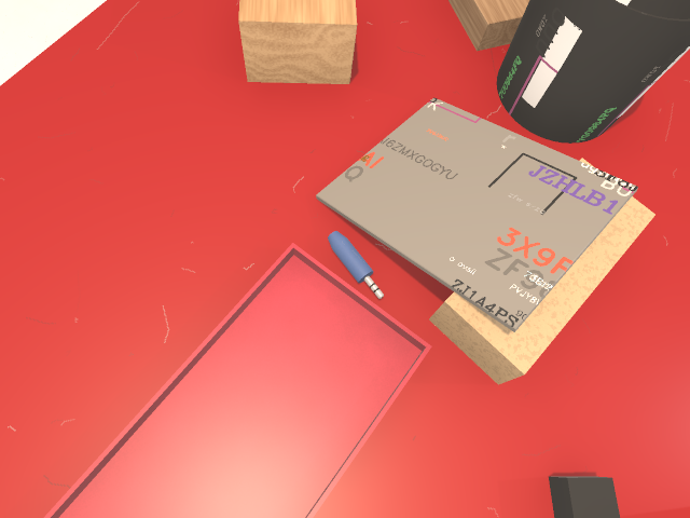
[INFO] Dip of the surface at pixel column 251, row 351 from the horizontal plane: 0°
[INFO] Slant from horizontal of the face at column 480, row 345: 90°
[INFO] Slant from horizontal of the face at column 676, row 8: 88°
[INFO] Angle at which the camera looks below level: 67°
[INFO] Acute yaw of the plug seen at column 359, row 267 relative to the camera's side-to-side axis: 53°
